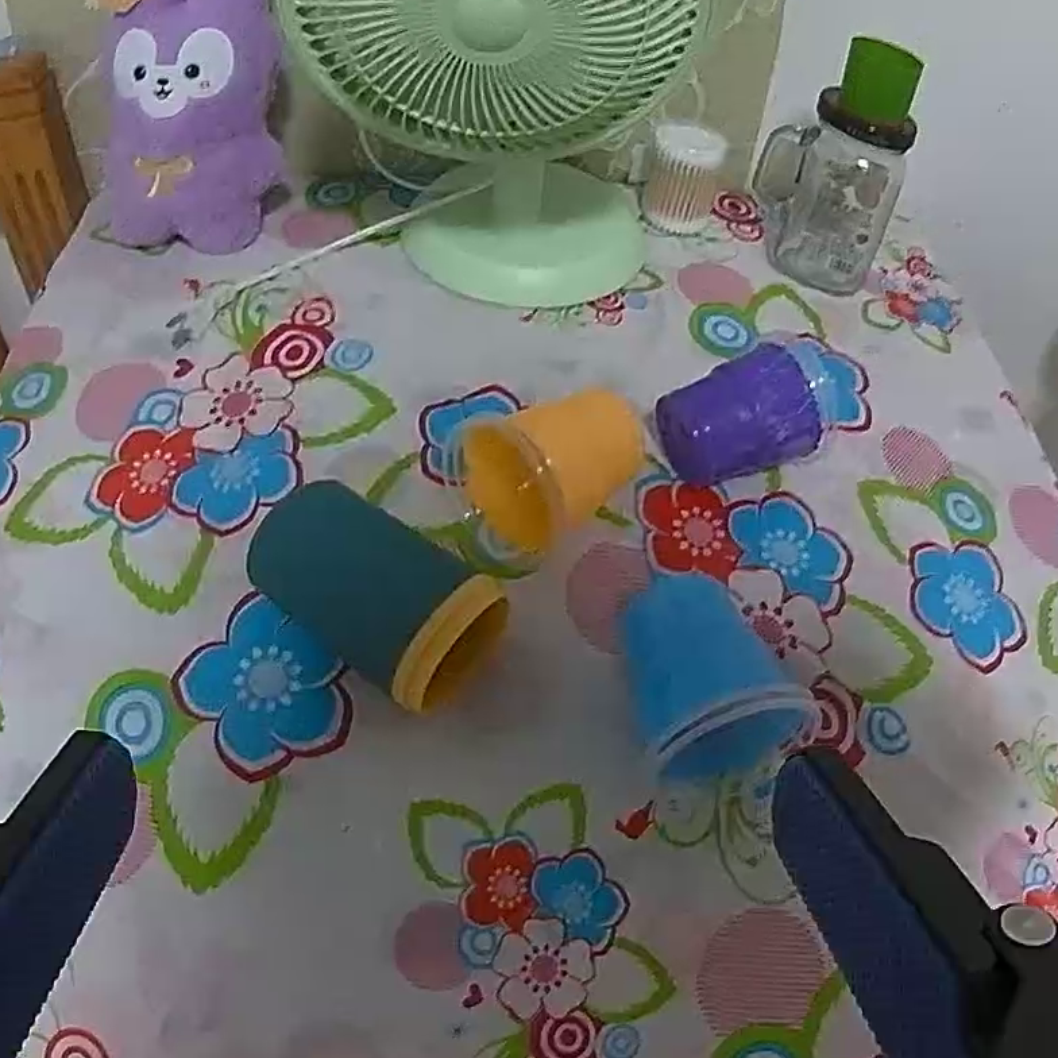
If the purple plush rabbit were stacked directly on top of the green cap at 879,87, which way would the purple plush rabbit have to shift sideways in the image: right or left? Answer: right
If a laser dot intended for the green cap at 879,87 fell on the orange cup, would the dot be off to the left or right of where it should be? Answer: left
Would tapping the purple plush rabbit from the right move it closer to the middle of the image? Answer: no
